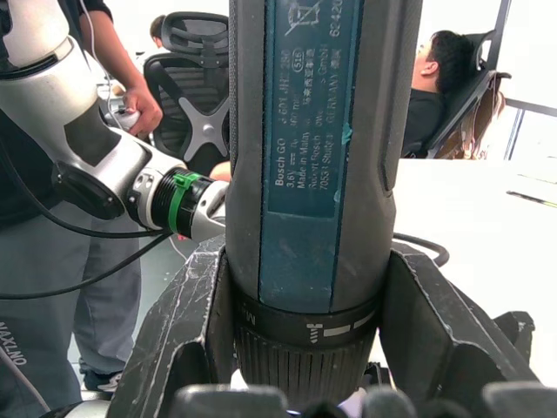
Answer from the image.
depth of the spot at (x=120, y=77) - 30 in
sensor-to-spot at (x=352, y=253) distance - 3 in
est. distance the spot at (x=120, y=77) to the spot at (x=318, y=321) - 33 in
